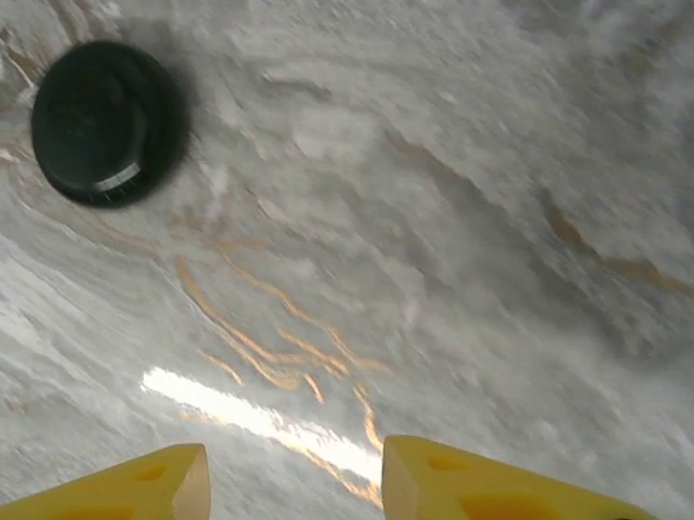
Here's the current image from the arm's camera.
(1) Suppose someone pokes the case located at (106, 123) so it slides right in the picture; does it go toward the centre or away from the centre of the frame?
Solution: toward the centre
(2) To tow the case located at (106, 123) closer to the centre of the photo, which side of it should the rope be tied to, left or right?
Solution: right
